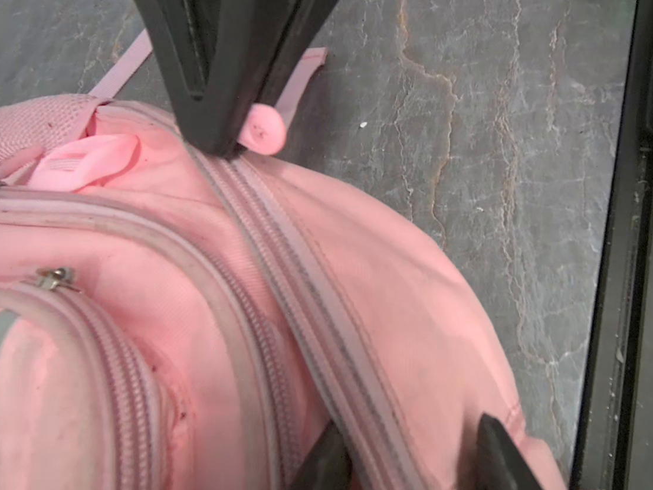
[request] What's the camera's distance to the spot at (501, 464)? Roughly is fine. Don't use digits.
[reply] seventy-four millimetres
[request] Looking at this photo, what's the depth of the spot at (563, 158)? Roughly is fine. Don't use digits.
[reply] two hundred two millimetres
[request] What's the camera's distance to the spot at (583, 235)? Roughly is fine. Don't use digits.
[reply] one hundred eighty-seven millimetres
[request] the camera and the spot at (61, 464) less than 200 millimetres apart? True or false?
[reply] true
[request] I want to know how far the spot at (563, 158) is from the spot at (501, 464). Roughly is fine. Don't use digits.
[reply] one hundred eighty-six millimetres
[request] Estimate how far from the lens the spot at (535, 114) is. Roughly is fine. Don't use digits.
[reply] two hundred seventeen millimetres
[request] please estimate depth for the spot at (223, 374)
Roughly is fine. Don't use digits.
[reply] one hundred fourteen millimetres
